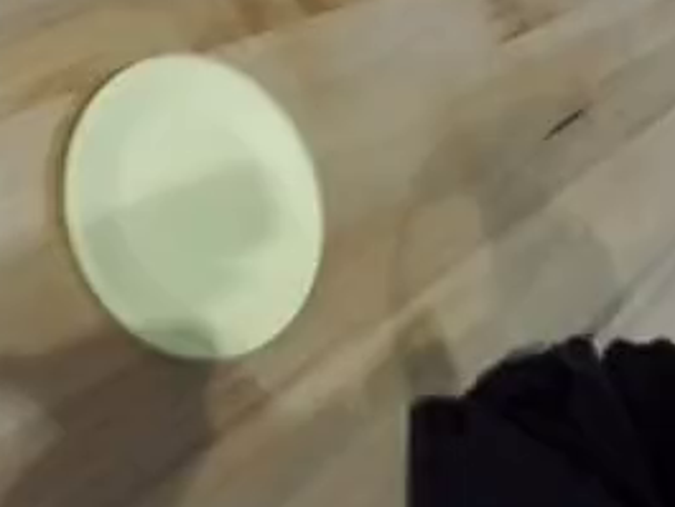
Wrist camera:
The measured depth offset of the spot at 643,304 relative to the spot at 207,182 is twenty-three centimetres.
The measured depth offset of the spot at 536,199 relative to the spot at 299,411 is fourteen centimetres.
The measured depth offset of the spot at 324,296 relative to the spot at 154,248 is six centimetres.
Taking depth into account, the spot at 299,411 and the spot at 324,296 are five centimetres apart.
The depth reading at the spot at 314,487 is thirty-eight centimetres.
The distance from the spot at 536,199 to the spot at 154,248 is twenty-five centimetres.
